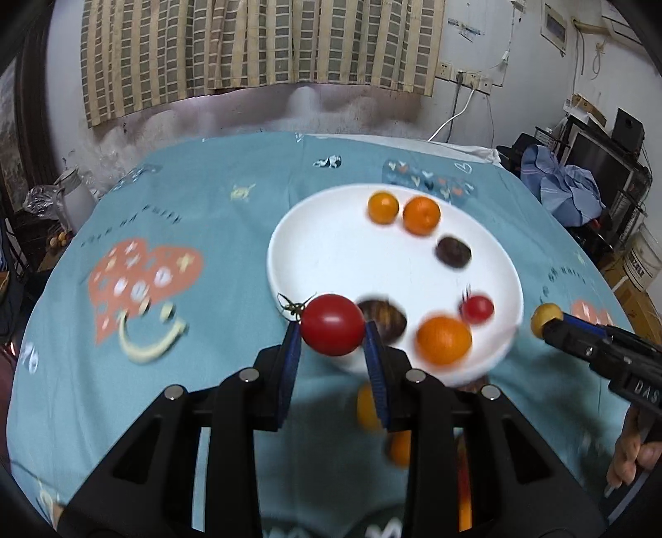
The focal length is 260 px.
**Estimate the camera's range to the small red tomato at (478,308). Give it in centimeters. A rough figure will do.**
approx. 19 cm

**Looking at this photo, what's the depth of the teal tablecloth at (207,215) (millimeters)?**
approx. 287 mm

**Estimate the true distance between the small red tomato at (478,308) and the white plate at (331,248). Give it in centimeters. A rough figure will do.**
approx. 16 cm

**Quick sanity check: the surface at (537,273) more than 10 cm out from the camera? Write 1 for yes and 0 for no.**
1

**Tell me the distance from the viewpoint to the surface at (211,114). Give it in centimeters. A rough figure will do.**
approx. 82 cm

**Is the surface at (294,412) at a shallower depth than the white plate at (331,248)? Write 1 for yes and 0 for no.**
1

